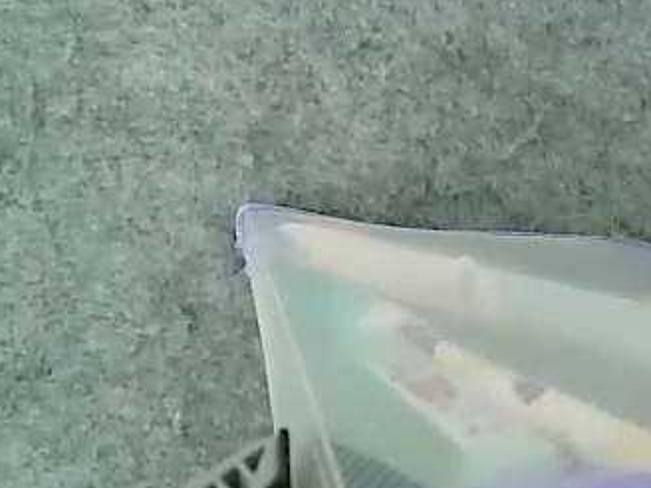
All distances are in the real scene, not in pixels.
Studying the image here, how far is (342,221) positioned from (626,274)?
3.62 inches

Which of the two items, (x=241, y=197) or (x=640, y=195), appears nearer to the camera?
(x=241, y=197)

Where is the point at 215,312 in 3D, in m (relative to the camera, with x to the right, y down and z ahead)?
(-0.034, 0.021, 0.274)

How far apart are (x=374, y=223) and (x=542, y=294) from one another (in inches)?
2.29

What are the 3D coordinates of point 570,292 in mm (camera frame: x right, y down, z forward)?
(74, 15, 267)

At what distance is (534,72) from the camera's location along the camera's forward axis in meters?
0.30

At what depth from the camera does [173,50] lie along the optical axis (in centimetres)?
28.4

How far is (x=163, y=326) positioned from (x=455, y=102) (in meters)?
0.12

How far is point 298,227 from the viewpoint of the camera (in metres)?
0.28

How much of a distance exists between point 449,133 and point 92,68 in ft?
0.37

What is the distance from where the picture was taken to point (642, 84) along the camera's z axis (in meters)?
0.31

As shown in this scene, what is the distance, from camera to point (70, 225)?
0.27 meters

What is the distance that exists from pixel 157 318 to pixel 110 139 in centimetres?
5.6

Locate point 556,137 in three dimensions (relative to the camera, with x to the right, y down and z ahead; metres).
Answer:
(0.078, -0.036, 0.303)

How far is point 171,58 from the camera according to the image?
0.28 meters

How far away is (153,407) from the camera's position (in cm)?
26.6

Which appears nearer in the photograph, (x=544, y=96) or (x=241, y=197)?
(x=241, y=197)

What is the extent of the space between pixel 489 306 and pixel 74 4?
6.07 inches

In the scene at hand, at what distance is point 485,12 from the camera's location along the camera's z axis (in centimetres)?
30.5

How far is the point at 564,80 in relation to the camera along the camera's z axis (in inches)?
12.07

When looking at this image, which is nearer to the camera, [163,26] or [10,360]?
[10,360]
